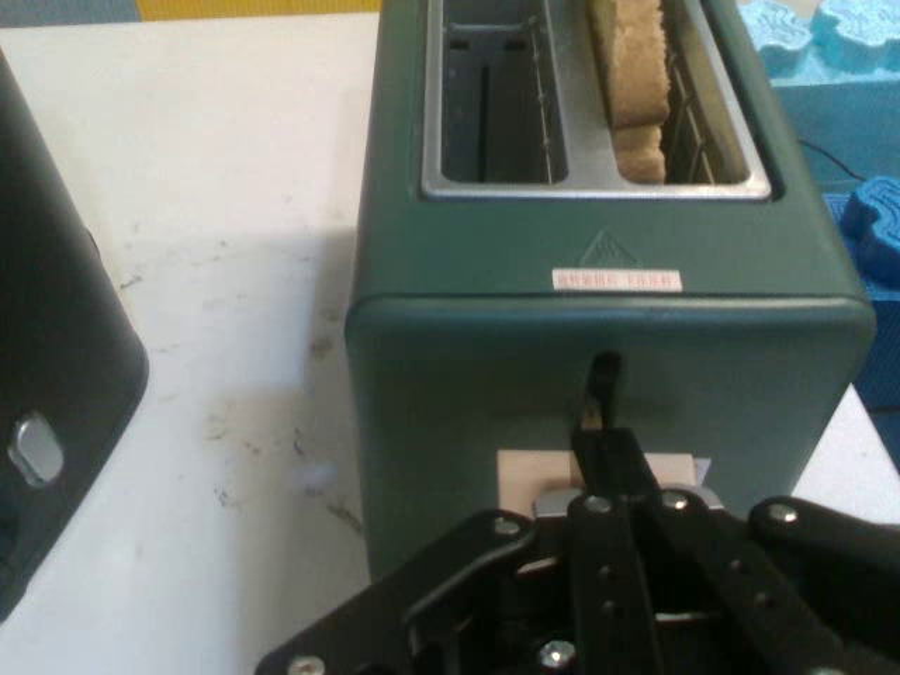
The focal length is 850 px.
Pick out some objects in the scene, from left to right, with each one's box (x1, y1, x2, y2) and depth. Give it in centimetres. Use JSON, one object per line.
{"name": "green toaster", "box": [346, 0, 875, 577], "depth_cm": 20.4}
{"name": "bread slice", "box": [588, 0, 669, 128], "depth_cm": 22.2}
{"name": "bread slice", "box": [613, 125, 665, 184], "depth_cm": 23.9}

